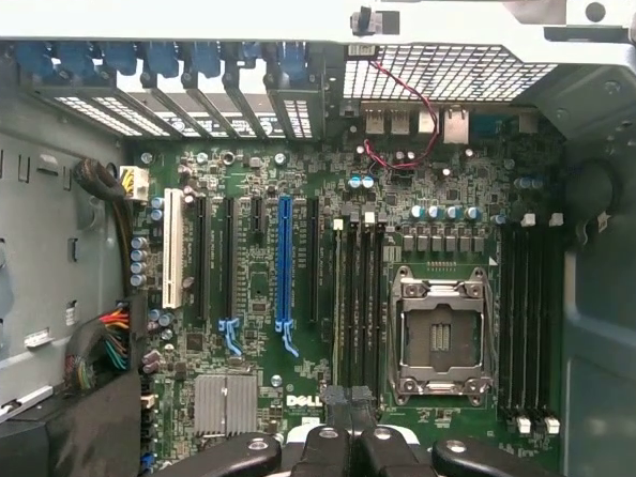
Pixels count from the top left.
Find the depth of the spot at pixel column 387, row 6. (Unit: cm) About 16 centimetres from the camera.
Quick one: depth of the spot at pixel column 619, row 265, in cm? It's 26 centimetres away.
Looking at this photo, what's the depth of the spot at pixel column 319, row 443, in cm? Roughly 9 centimetres.
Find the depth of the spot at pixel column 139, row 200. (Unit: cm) 31 centimetres.
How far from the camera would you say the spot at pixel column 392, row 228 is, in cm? It's roughly 31 centimetres from the lens.
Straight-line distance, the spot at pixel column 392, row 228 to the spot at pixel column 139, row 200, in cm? Around 19 centimetres, point to point.
